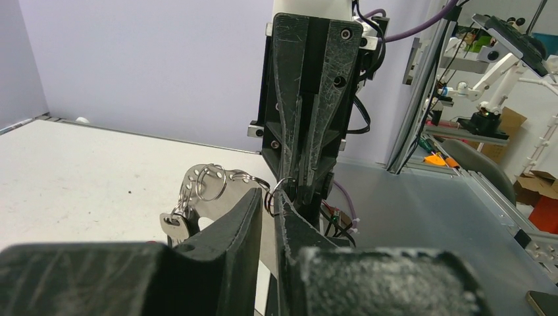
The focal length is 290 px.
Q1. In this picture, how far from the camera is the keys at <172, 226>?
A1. 18.5 centimetres

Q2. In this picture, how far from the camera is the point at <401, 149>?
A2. 75.5 centimetres

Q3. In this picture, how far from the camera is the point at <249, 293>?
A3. 9.5 centimetres

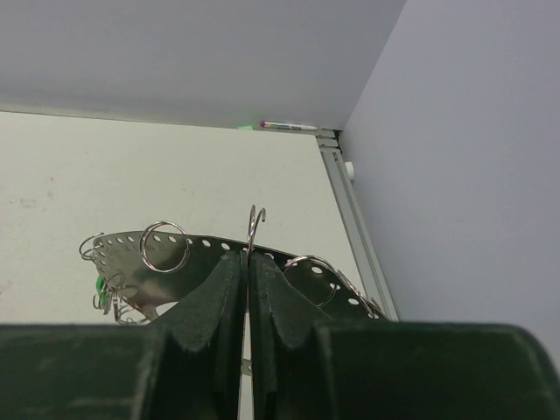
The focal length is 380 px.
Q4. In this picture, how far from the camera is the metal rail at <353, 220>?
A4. 70.6 centimetres

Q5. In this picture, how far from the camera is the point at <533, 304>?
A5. 42.8 centimetres

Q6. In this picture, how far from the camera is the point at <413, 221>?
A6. 62.5 centimetres

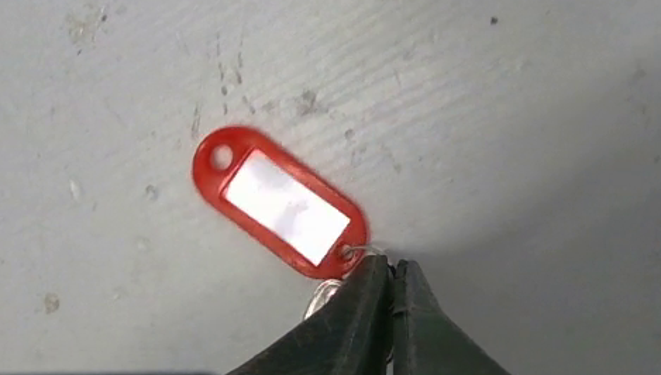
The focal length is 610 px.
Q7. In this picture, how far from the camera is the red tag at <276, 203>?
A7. 15.7 centimetres

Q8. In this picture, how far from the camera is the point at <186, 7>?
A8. 16.0 centimetres

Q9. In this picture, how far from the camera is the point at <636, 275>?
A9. 13.7 centimetres

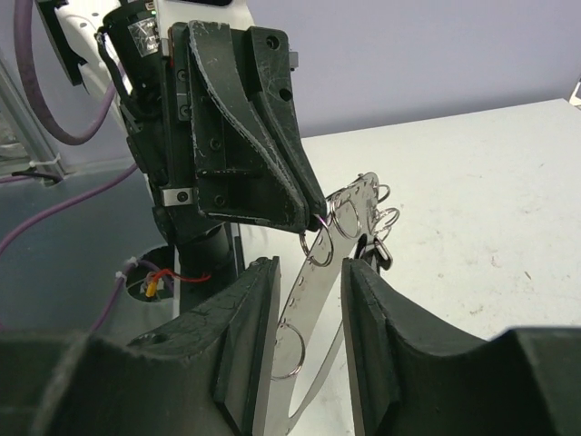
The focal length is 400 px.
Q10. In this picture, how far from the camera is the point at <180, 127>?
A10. 21.7 centimetres

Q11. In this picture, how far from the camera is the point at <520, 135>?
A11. 69.9 centimetres

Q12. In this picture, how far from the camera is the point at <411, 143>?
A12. 70.2 centimetres

